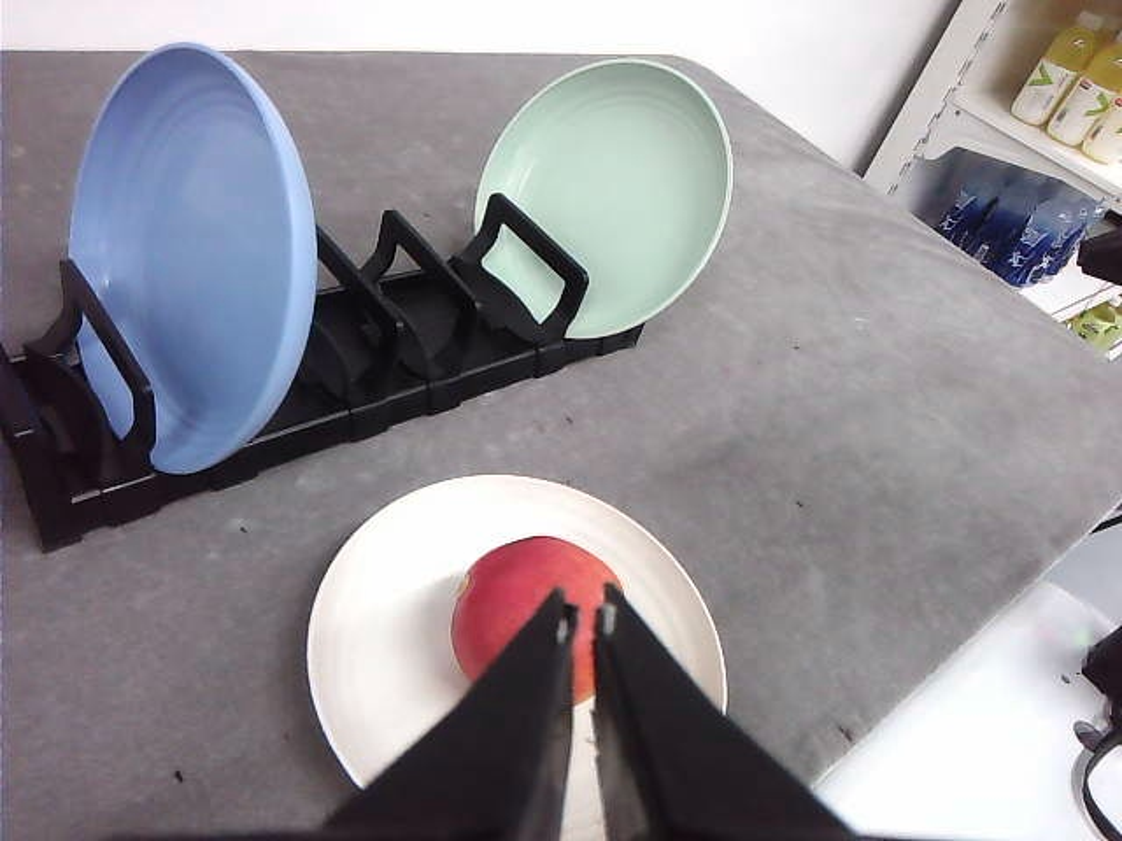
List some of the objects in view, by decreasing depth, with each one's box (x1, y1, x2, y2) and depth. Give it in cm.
light green plate: [475, 60, 733, 338], 58.2 cm
white shelf: [815, 583, 1113, 841], 45.0 cm
black dish rack: [0, 194, 642, 550], 44.9 cm
blue plate: [70, 44, 316, 473], 41.4 cm
white plate: [307, 475, 728, 839], 37.1 cm
red apple: [451, 536, 621, 703], 34.9 cm

